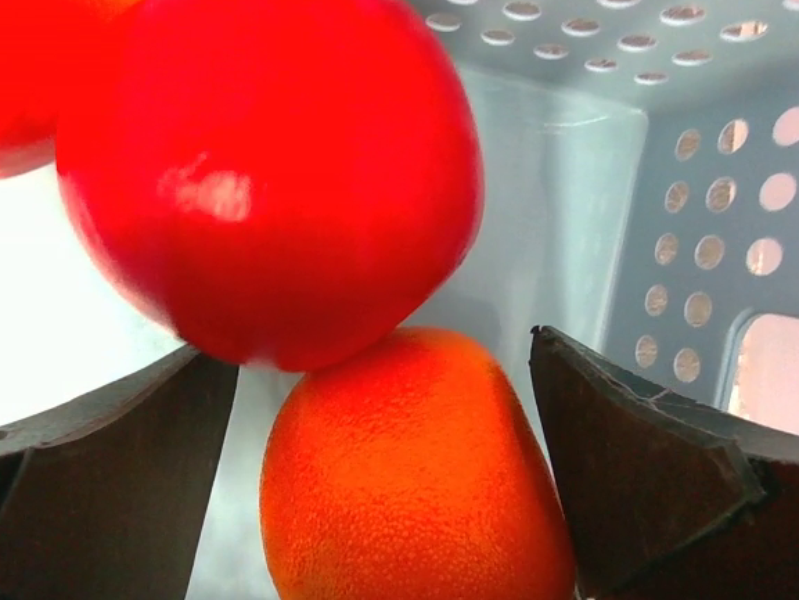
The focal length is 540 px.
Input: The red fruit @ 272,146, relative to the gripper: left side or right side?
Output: left
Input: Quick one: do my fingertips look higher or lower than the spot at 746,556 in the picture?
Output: higher
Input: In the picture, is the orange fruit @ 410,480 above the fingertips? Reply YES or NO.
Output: NO
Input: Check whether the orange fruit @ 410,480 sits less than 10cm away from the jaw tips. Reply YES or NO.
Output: YES
